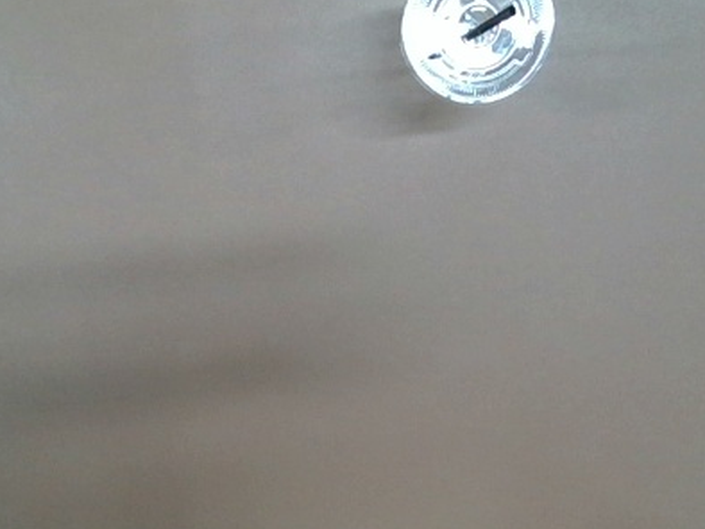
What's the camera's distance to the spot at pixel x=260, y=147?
610 mm
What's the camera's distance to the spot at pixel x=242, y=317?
641 mm
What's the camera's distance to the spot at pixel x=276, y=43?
593 mm
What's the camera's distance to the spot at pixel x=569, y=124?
605 mm
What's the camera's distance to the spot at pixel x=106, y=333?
644 mm
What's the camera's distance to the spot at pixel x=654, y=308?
637 mm
